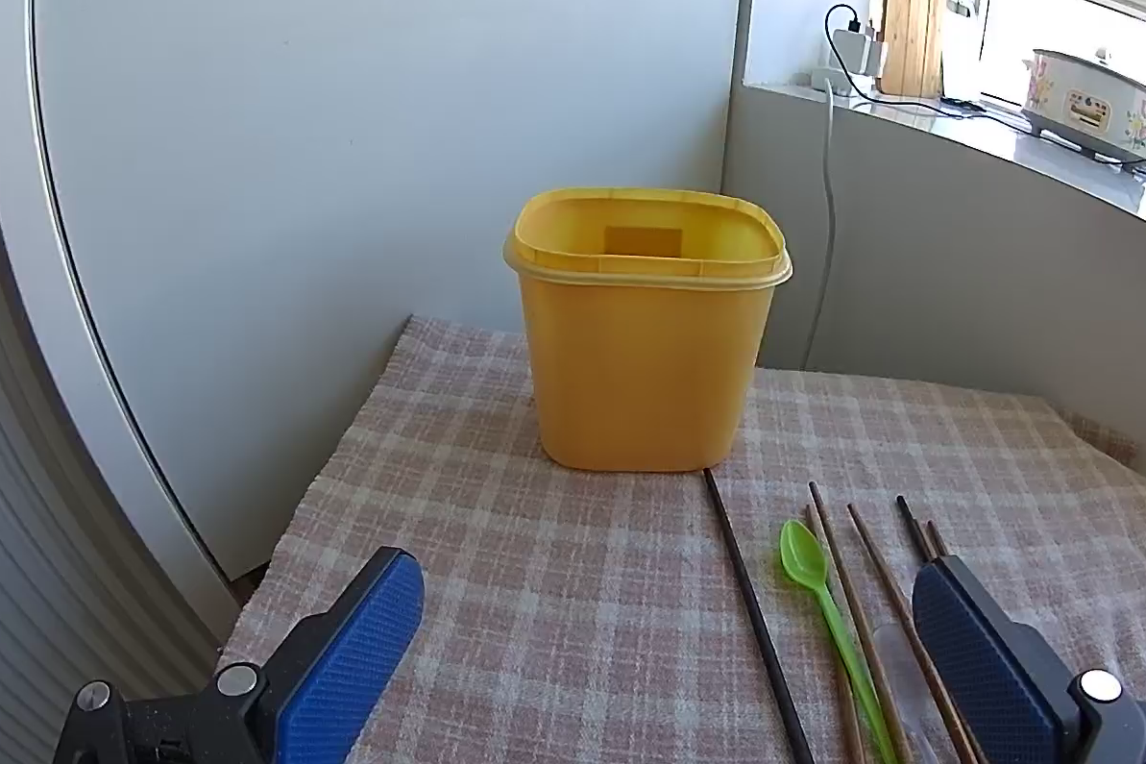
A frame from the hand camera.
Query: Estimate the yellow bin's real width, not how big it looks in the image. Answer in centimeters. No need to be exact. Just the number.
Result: 12
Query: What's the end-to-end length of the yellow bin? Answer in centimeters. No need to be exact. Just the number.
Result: 17
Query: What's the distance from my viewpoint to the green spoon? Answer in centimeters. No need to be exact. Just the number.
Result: 29
